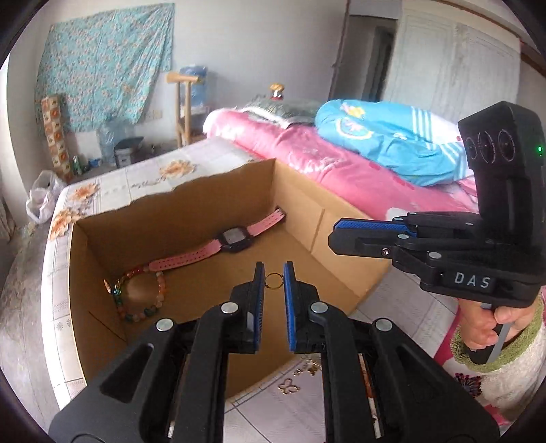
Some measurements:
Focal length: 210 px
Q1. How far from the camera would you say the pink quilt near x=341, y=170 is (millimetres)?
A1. Approx. 492 millimetres

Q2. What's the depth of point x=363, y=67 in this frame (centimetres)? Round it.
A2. Approx. 263 centimetres

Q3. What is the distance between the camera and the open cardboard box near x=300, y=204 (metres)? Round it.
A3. Approx. 0.30 metres

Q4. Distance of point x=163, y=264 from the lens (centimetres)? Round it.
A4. Approx. 26 centimetres

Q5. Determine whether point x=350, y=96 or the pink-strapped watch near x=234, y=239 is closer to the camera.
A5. The pink-strapped watch near x=234, y=239

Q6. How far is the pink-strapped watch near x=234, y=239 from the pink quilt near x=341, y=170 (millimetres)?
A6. Approx. 329 millimetres

